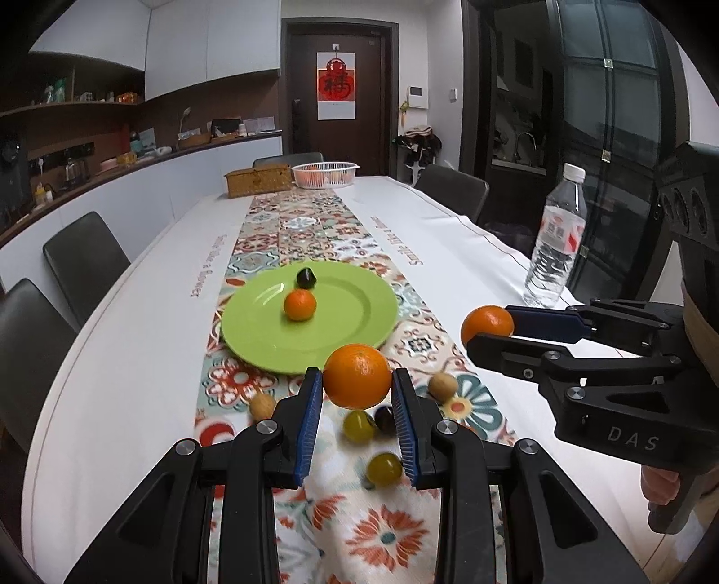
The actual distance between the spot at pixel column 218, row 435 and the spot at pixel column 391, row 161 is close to 244.4 centimetres.
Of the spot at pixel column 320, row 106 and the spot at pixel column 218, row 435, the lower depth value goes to the spot at pixel column 218, row 435.
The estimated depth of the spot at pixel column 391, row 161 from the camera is 218.2 centimetres.
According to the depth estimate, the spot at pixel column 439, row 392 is 23.1 centimetres from the camera.
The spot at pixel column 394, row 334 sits 32.0 centimetres from the camera.
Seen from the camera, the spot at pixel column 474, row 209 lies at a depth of 67.4 centimetres.
